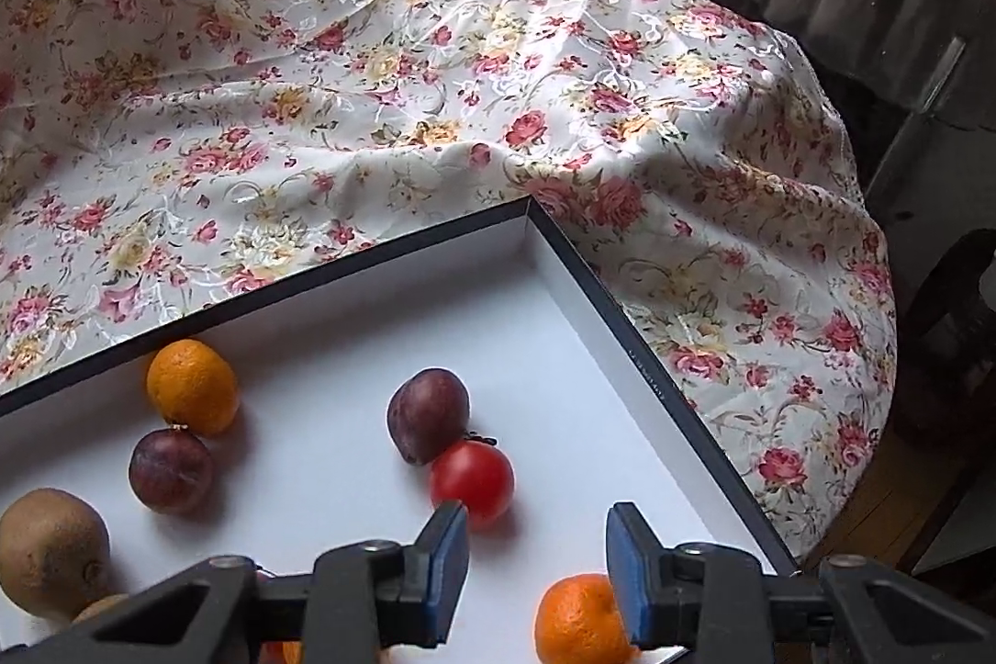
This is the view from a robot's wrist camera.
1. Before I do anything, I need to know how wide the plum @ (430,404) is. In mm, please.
approx. 36 millimeters
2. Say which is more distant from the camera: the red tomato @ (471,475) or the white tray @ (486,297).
the white tray
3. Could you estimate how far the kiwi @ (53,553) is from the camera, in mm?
approx. 198 millimeters
